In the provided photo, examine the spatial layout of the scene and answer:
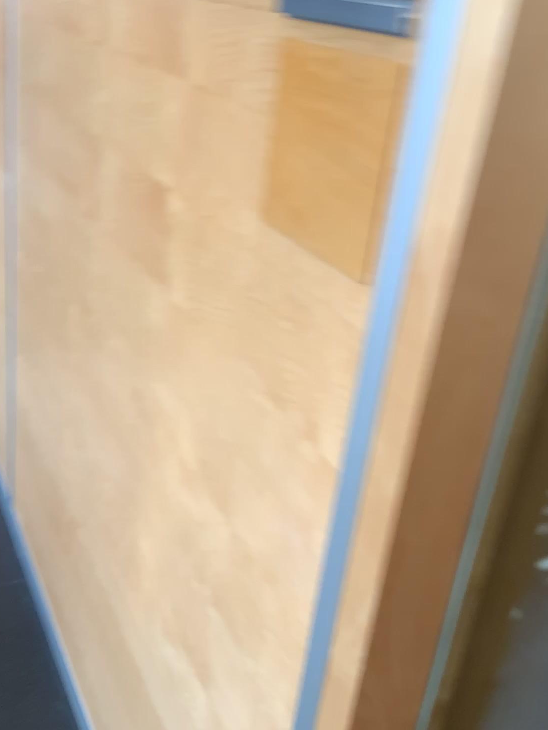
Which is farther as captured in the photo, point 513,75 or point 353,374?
point 353,374

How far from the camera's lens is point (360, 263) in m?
0.70

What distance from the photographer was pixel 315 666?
83 cm

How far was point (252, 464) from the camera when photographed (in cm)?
93

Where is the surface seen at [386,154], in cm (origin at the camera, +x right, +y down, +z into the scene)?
(9, -18, 66)

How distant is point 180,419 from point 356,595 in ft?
1.50

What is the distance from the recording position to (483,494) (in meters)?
0.73

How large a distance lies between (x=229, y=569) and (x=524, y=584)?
14.4 inches

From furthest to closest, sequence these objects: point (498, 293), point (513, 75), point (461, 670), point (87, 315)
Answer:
point (87, 315) → point (461, 670) → point (498, 293) → point (513, 75)

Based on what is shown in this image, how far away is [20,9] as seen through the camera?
1.74 m

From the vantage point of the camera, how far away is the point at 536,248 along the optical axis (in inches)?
24.4

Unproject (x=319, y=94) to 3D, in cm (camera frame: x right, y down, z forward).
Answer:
(4, -25, 74)

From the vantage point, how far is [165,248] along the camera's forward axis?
45.0 inches

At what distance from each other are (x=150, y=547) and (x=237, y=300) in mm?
537

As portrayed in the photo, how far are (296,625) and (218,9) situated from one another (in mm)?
727

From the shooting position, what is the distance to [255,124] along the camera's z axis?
2.94ft

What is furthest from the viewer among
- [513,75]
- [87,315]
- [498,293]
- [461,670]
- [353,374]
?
[87,315]

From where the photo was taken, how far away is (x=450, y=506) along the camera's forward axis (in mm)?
712

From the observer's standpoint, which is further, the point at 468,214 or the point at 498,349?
the point at 498,349

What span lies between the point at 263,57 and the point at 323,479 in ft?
1.53

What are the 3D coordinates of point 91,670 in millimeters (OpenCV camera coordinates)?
(-373, 624, 1643)

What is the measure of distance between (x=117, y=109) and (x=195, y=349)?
18.5 inches

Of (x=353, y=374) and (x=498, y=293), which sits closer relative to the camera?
(x=498, y=293)
